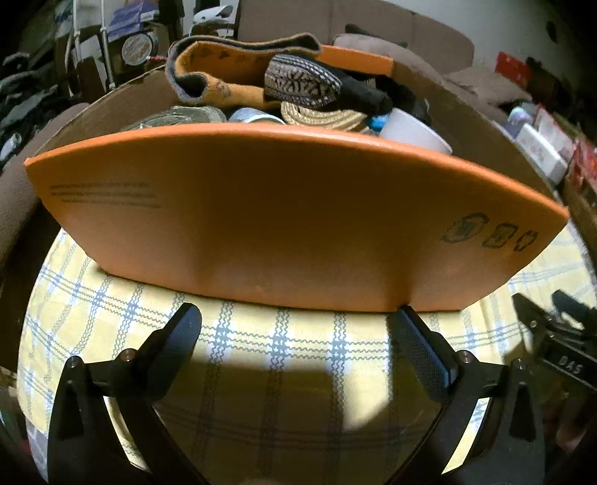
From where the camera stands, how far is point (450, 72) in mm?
1050

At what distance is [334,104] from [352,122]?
0.052m

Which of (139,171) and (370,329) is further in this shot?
(370,329)

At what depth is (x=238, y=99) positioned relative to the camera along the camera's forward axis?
0.445 feet

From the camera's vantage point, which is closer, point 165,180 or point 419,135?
point 165,180

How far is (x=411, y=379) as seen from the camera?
91 mm

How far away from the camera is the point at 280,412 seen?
0.082 meters

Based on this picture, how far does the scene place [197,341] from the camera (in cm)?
9.9

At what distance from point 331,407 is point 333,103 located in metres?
0.159

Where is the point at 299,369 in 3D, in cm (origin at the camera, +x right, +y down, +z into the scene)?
(0.1, 6.0, 9.5)

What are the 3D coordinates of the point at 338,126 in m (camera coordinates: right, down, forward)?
(0.032, -0.088, 0.159)

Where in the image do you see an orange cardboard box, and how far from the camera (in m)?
[291, 216], 0.057 m

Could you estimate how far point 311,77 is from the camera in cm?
11.1

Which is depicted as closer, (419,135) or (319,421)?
(319,421)

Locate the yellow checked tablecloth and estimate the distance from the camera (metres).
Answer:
(276, 347), 0.101 metres

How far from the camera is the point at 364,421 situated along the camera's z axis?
79 millimetres

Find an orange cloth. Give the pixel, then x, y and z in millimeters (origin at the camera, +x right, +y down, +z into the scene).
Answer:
(224,71), at (-65, -151, 157)

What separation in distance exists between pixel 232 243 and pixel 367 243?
0.132ft

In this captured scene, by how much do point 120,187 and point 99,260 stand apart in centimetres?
8.3

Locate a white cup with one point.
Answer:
(414,131)

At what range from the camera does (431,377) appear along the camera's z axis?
0.208ft
